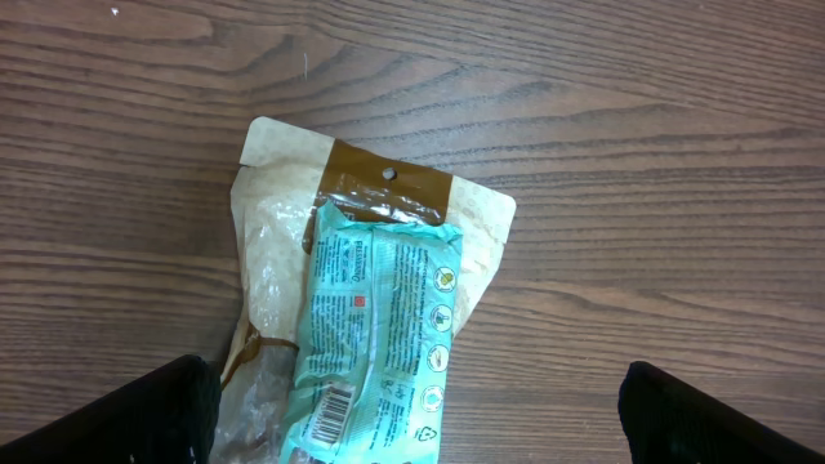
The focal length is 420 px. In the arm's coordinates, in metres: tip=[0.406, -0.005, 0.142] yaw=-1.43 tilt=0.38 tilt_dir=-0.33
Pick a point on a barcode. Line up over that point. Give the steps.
Barcode: at (333, 406)
Going straight down, the gripper lands at: (372, 276)
Gap right in the picture: about -0.020 m
Gap up in the picture: about -0.061 m
Picture right, in the arm's axes = (cos(yaw), sin(yaw)) = (cos(-1.43), sin(-1.43)) = (0.140, -0.990)
Picture up, in the arm's axes = (-sin(yaw), cos(yaw)) = (0.990, 0.140)
Move = gap right * picture right + gap up * picture up = -0.020 * (0.140, -0.990) + (-0.061) * (0.990, 0.140) = (-0.063, 0.011) m
Goal = tip + move = (0.406, -0.005) + (-0.063, 0.011) = (0.343, 0.006) m
Distance to move = sqrt((-0.063)^2 + 0.011^2) = 0.064 m
Already lined up (within 0.02 m)? 0.064 >= 0.02, so no
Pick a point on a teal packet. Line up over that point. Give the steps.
Teal packet: at (362, 418)
Going straight down, the gripper lands at: (372, 276)
Gap right in the picture: about -0.006 m
Gap up in the picture: about -0.066 m
Picture right, in the arm's axes = (cos(yaw), sin(yaw)) = (cos(-1.43), sin(-1.43)) = (0.140, -0.990)
Picture up, in the arm's axes = (-sin(yaw), cos(yaw)) = (0.990, 0.140)
Move = gap right * picture right + gap up * picture up = -0.006 * (0.140, -0.990) + (-0.066) * (0.990, 0.140) = (-0.066, -0.003) m
Goal = tip + move = (0.406, -0.005) + (-0.066, -0.003) = (0.340, -0.008) m
Distance to move = sqrt((-0.066)^2 + (-0.003)^2) = 0.066 m
Already lined up (within 0.02 m)? 0.066 >= 0.02, so no
